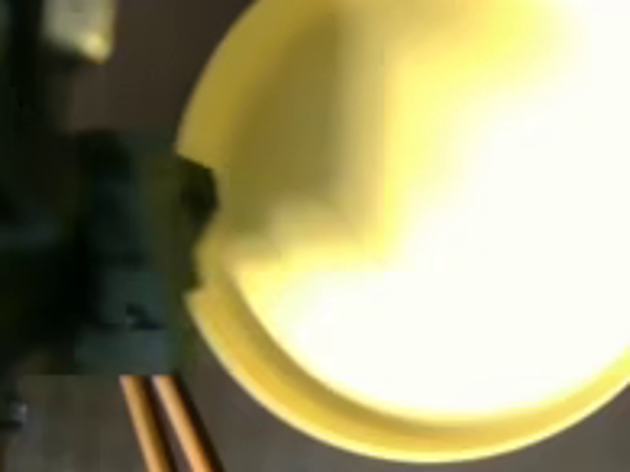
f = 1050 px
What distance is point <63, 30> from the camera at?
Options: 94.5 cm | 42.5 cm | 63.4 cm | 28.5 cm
28.5 cm
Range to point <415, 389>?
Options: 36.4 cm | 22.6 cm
36.4 cm
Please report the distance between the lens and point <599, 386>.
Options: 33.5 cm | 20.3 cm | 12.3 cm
33.5 cm
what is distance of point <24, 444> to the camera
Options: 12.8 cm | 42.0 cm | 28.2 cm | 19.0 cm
42.0 cm
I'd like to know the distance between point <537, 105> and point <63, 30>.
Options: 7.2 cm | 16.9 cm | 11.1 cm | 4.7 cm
16.9 cm
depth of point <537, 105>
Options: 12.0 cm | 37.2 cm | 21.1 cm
37.2 cm
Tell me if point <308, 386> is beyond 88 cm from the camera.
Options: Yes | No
No
